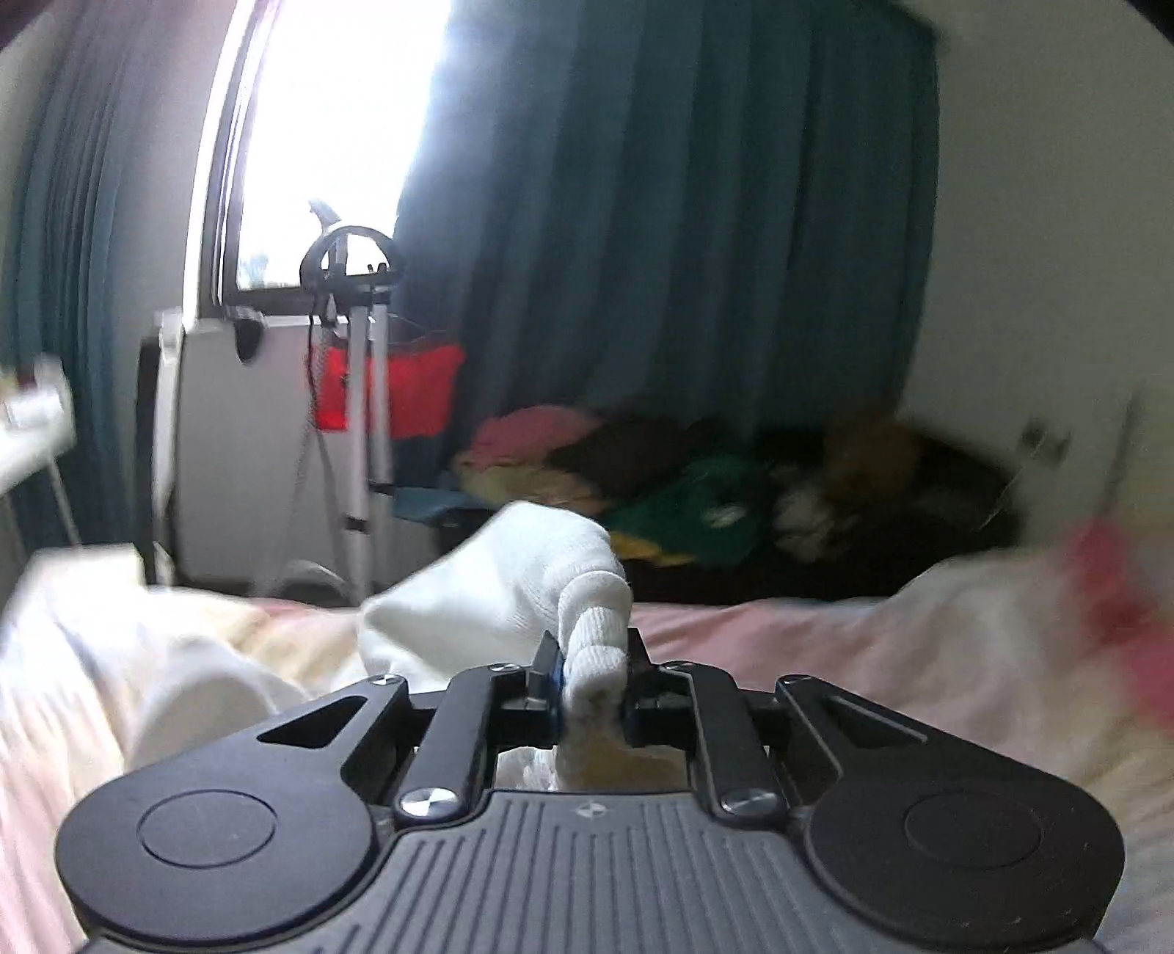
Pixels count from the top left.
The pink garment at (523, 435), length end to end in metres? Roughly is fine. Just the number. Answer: 0.4
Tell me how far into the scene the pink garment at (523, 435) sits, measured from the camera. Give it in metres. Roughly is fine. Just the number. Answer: 1.4
